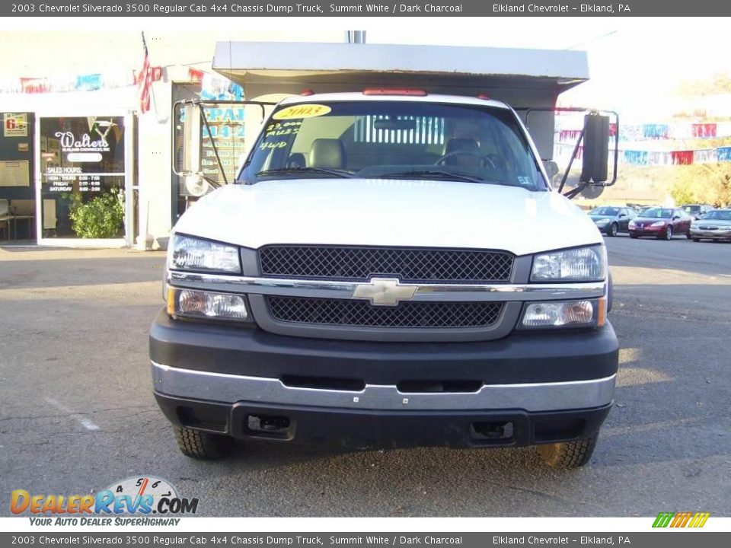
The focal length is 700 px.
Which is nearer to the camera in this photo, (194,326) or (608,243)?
(194,326)

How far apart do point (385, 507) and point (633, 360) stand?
144 inches

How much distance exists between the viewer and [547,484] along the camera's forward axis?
361 cm

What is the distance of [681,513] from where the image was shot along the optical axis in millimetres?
3297

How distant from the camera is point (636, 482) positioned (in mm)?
3637

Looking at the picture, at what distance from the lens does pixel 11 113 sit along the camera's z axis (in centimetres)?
1388

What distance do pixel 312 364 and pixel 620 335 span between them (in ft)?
16.4

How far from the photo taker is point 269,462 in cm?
381

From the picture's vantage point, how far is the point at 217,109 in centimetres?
1132

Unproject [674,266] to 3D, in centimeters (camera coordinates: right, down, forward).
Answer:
(698, -18, 1577)

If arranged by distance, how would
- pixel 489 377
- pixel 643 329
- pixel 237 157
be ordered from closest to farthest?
1. pixel 489 377
2. pixel 643 329
3. pixel 237 157

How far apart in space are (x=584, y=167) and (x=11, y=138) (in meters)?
14.3

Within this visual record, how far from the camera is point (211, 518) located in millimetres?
3186

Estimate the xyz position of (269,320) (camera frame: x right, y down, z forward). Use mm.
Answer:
(-424, 208, 3092)

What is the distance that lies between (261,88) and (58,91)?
28.6ft

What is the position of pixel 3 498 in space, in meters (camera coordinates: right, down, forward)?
(-1.72, 1.07, 3.31)

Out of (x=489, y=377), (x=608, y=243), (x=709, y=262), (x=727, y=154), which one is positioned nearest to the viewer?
(x=489, y=377)

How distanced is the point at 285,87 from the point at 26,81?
9.29 metres

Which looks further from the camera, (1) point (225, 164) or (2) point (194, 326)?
(1) point (225, 164)

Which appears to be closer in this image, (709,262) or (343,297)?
(343,297)

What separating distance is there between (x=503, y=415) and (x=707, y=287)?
9.69m

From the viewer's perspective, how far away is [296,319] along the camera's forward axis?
312 centimetres

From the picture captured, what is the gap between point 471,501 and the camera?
340cm
